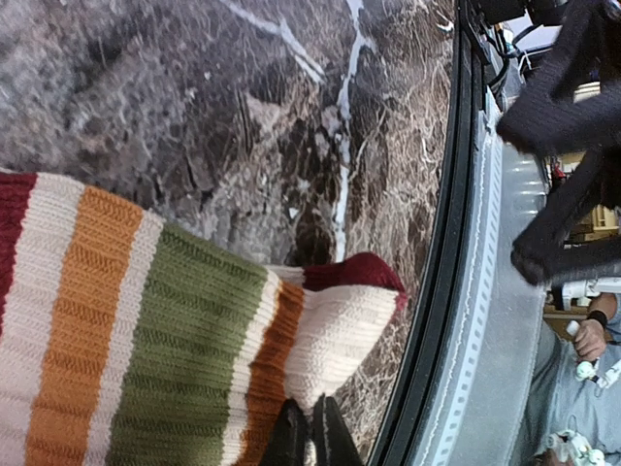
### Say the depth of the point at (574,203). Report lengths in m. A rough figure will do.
0.08 meters from the camera.

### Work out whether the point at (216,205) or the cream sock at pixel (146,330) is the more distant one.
The point at (216,205) is deeper.

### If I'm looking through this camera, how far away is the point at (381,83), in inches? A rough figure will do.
6 inches from the camera.

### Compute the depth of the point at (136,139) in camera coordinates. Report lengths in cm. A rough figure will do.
It's about 8 centimeters away.

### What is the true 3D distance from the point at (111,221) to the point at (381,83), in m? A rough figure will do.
Around 0.15 meters, point to point.

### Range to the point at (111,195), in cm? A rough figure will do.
Maybe 7 centimeters.

